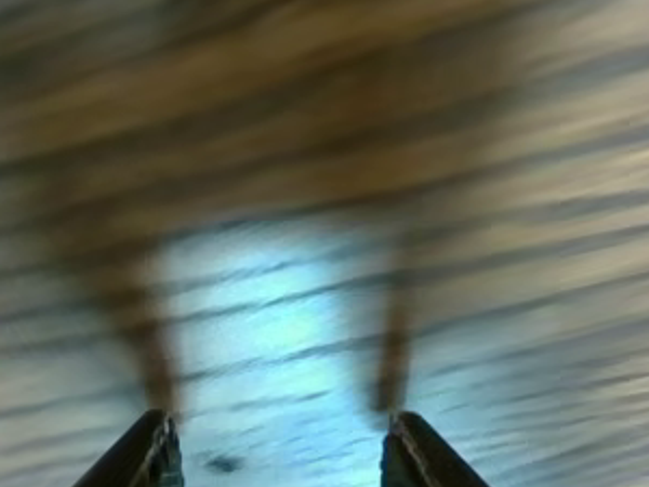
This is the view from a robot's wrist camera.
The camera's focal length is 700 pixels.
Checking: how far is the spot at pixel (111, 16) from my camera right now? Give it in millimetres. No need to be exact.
71 mm
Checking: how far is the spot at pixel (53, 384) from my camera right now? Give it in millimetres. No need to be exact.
97 mm
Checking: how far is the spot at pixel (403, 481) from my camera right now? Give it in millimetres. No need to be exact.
86 mm
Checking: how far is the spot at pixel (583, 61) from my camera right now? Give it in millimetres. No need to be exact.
78 mm
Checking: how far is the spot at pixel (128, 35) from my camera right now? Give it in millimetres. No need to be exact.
72 mm
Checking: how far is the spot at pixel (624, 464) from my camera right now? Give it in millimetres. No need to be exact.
115 mm
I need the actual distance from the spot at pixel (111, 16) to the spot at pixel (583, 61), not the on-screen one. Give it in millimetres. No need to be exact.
52 mm
